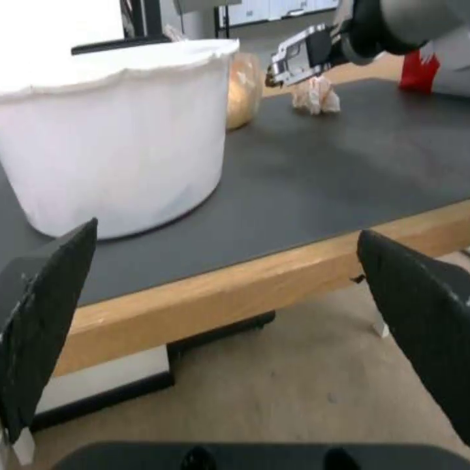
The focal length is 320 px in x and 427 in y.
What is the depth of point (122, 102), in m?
0.19
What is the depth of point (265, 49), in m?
3.09
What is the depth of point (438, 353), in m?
0.08
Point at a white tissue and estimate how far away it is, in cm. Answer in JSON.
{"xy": [316, 96], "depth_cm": 43.6}
